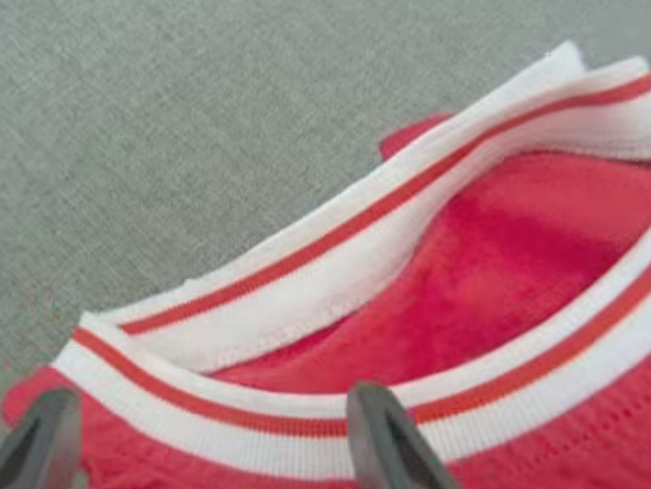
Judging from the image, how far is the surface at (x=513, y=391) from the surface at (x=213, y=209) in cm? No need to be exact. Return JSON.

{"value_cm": 10}

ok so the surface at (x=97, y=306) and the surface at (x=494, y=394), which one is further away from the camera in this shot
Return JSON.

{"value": "surface at (x=97, y=306)"}

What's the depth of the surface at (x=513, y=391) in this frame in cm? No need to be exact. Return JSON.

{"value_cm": 14}

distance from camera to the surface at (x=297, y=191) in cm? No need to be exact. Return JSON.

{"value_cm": 20}

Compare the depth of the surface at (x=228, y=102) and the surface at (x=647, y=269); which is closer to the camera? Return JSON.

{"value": "surface at (x=647, y=269)"}

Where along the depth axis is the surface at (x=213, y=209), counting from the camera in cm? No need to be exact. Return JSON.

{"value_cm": 20}

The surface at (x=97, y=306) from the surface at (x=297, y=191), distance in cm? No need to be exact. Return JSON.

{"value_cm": 7}

